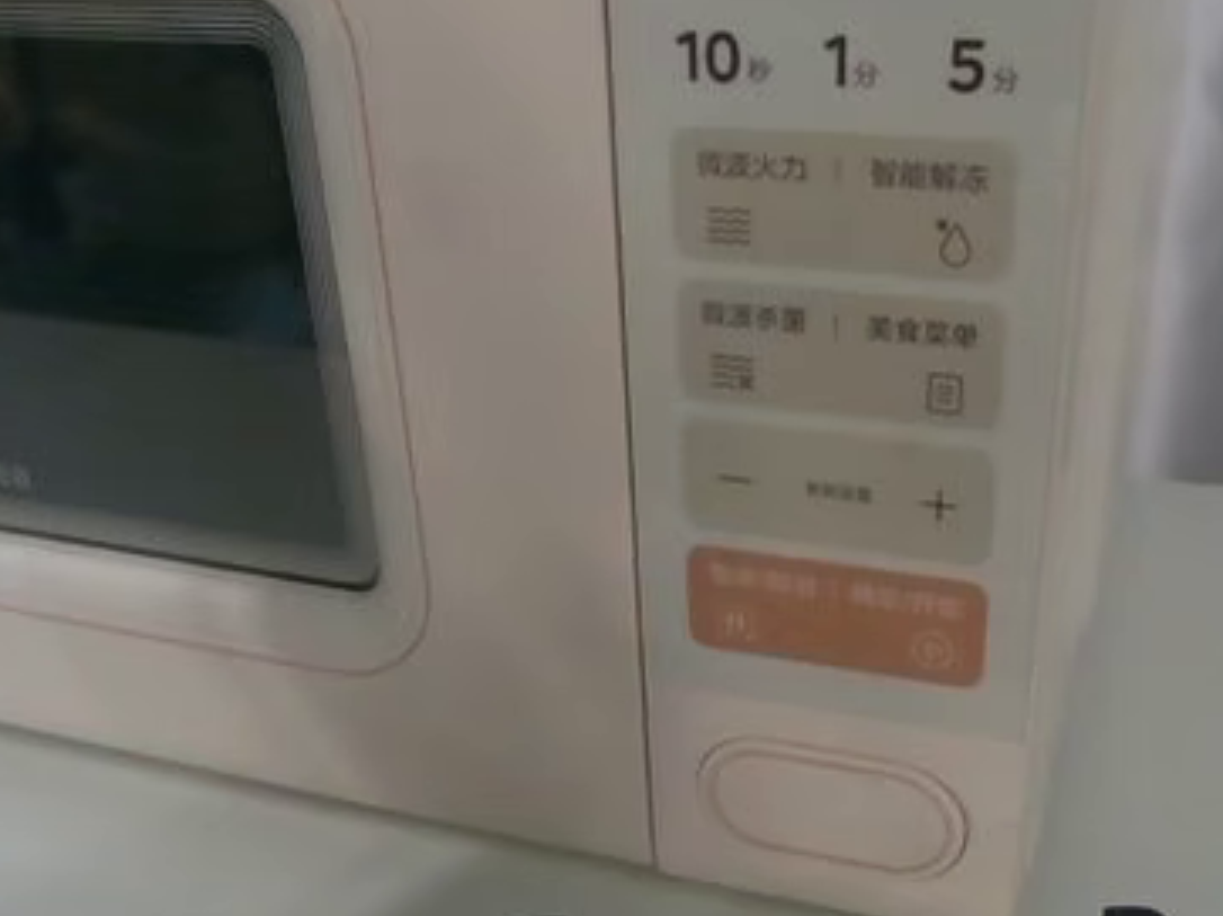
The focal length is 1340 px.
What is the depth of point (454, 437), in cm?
26.4
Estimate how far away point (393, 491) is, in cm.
27.6
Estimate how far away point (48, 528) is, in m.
0.320
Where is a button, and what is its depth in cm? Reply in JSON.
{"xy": [839, 812], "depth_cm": 27.5}
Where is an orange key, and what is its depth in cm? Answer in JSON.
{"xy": [839, 616], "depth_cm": 25.3}
